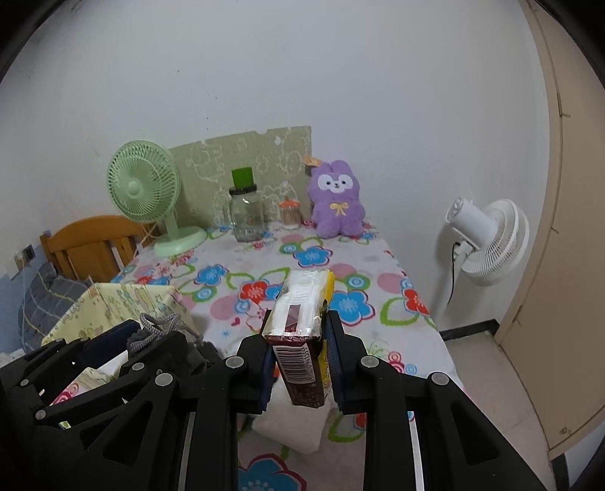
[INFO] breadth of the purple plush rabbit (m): 0.12
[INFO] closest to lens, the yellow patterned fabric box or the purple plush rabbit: yellow patterned fabric box
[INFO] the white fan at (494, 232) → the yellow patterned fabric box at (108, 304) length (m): 0.93
